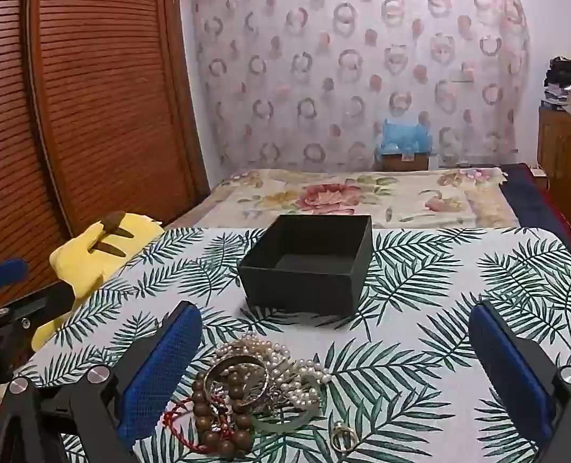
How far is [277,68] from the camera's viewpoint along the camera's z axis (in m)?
2.079

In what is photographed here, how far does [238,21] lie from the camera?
198.5cm

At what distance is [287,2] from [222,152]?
123.1cm

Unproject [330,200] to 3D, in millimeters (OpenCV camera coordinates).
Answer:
(183, -126, 1331)

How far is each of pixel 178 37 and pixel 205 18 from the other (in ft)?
0.880

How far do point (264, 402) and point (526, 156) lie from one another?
2.379m

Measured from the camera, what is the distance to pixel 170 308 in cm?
40.7

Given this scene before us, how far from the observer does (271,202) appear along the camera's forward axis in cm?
139.0

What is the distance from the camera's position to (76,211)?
0.911m

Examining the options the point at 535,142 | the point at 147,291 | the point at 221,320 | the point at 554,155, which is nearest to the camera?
the point at 221,320

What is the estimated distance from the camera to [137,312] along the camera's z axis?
0.410 m

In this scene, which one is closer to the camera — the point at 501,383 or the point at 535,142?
the point at 501,383

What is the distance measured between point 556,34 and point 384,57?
1273 mm

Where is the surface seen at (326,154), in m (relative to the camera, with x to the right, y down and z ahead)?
(0.283, -0.542, 2.270)

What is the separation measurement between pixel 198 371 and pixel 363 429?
157 mm

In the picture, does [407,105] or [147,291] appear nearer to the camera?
[147,291]

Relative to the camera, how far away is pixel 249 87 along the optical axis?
7.200 feet

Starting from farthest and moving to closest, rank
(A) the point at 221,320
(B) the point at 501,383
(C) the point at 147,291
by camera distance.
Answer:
(C) the point at 147,291, (A) the point at 221,320, (B) the point at 501,383

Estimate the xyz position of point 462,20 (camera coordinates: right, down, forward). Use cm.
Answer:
(107.6, -134.4, 154.5)

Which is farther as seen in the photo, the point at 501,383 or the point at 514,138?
the point at 514,138

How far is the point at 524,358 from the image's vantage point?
6.6 cm

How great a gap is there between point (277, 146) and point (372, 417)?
225.7cm

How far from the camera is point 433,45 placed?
170.5cm
